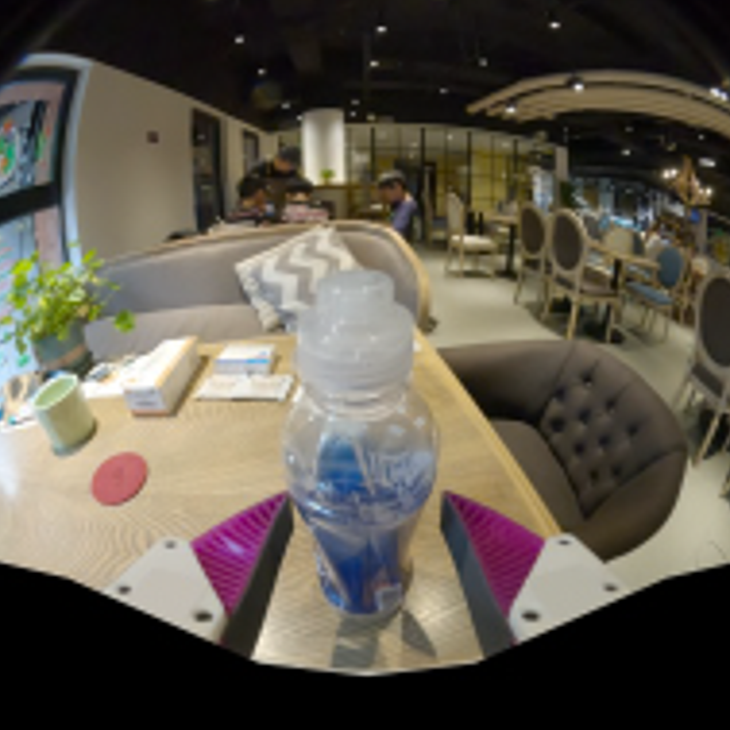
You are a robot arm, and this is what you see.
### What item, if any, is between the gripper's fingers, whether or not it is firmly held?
A clear and blue plastic bottle

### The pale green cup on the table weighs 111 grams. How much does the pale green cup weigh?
111 grams

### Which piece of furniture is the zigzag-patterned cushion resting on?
The grey sofa

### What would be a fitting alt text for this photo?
A gripper with purple-lined fingers reaches around a clear and blue bottle on a wooden table in a café-like room.

### I'm trying to tell which is farther from the camera, the light wooden desk at pixel x=168, y=461 or the grey tufted sofa at pixel x=573, y=422.
The grey tufted sofa.

